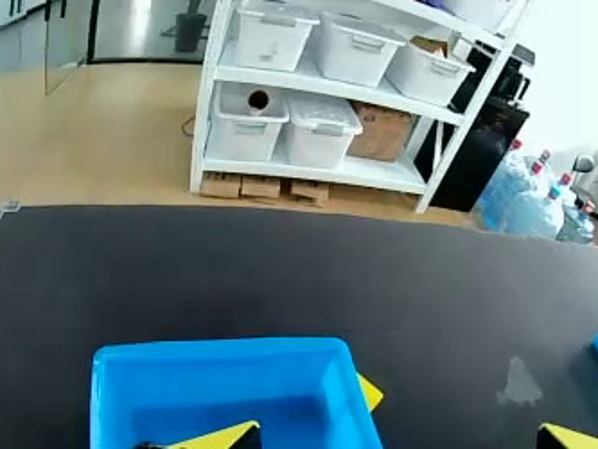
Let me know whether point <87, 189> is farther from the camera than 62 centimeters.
Yep.
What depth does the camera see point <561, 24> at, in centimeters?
Its depth is about 176 centimeters.
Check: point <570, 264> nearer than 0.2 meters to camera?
Nope.
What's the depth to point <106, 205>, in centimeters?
Estimated at 40 centimeters.
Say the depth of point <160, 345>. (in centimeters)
Roughly 22 centimeters from the viewpoint.
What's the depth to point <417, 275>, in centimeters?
The camera is 41 centimeters from point <417, 275>.
